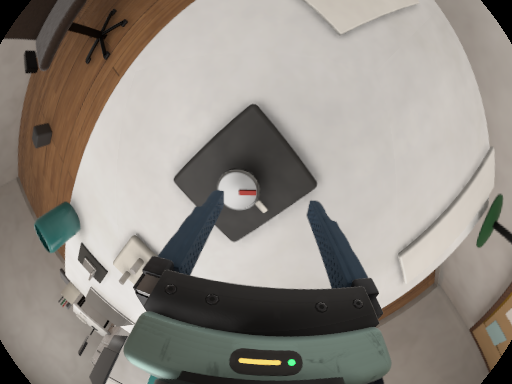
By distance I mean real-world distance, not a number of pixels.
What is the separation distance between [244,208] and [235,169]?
4.8 cm

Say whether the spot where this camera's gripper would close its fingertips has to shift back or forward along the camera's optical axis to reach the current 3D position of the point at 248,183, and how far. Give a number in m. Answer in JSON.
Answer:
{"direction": "forward", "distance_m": 0.033}

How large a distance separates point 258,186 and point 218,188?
0.154ft

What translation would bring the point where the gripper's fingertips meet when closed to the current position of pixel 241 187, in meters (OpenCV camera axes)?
(-0.026, -0.016, 0.035)

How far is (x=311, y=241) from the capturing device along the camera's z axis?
28.0 centimetres

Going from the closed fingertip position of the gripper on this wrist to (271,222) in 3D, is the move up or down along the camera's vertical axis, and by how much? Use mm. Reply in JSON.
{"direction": "down", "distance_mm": 36}

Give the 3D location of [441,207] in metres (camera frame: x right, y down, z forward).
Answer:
(0.410, 0.034, 0.239)

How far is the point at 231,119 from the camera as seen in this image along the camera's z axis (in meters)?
0.218

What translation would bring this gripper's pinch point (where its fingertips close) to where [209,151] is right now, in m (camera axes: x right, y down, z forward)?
(-0.070, -0.063, 0.053)

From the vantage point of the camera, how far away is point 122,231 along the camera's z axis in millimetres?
308

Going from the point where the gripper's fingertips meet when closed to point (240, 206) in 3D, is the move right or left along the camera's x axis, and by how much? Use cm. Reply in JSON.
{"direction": "left", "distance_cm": 2.8}

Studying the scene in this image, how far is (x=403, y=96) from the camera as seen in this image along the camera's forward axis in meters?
0.179

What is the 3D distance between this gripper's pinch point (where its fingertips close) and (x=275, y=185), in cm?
6.9

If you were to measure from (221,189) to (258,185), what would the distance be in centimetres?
4.3

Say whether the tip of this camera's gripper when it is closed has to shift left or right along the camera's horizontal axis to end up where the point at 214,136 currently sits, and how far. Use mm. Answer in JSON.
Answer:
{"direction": "left", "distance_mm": 63}

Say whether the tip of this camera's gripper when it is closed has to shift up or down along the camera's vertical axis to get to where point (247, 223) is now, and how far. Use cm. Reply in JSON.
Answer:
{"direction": "down", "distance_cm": 3.5}

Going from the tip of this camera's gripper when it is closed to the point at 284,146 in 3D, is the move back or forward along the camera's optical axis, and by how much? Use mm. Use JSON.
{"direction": "forward", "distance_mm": 45}

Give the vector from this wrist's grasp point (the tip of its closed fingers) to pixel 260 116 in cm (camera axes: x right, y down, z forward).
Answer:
(-0.4, -10.2, 3.3)

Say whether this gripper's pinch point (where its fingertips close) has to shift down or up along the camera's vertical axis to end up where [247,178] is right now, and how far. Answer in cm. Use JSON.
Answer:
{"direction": "up", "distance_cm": 2.6}

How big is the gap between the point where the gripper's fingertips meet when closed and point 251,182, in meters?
0.041
